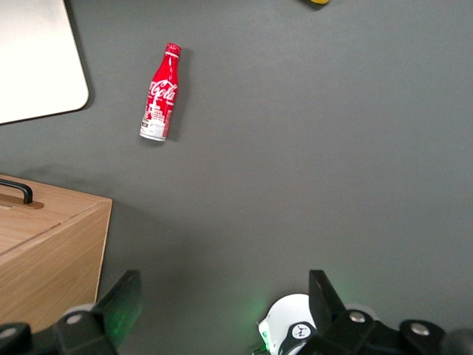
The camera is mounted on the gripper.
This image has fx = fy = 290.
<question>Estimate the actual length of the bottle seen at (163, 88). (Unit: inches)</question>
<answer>7</answer>
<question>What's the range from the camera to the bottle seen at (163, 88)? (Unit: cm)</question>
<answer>55</answer>
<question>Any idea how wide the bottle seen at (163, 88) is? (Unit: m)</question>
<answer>0.05</answer>
